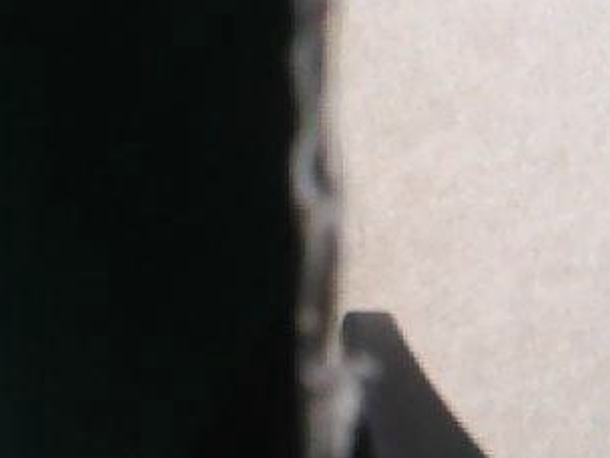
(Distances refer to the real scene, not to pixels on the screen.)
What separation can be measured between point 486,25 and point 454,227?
37mm

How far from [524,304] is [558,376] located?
0.86 inches

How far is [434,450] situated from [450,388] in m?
0.106

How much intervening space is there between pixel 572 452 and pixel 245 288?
0.093 metres

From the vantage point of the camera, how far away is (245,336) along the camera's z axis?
0.165m

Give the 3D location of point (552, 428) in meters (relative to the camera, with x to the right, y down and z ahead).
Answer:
(0.051, 0.041, 0.209)

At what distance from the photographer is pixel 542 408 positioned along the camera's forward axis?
205 mm

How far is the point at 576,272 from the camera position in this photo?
0.194 metres

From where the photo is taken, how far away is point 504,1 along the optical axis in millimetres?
160

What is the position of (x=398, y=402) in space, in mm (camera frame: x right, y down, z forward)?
(9, 16, 95)

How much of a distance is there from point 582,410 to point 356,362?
0.399 ft

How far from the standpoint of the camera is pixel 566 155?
0.180m

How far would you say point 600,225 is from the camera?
0.192 meters

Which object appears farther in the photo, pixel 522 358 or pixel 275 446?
pixel 522 358

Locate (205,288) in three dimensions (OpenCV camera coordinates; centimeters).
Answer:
(-1.6, 0.9, 15.8)

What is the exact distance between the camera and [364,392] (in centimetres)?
9.8

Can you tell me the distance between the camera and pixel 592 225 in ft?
0.625

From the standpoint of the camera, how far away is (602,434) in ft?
0.713

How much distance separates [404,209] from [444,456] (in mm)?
86
